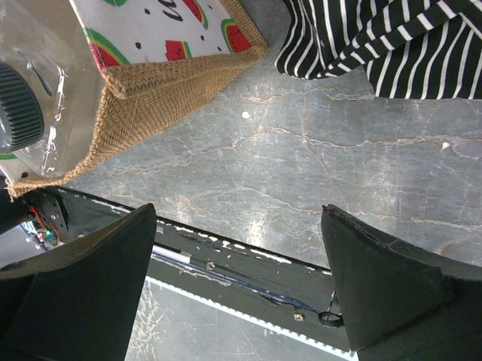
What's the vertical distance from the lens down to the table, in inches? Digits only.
9.6
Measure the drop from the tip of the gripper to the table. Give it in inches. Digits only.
5.1
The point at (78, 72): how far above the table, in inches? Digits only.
6.3
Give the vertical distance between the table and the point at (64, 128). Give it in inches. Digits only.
6.3
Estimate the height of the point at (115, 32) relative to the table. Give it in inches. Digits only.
5.5
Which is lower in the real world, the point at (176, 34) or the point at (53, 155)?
point at (176, 34)
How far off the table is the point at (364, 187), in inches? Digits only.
0.0
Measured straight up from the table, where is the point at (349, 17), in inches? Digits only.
1.6
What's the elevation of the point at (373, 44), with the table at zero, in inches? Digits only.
1.6
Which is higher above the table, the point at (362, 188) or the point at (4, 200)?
point at (4, 200)
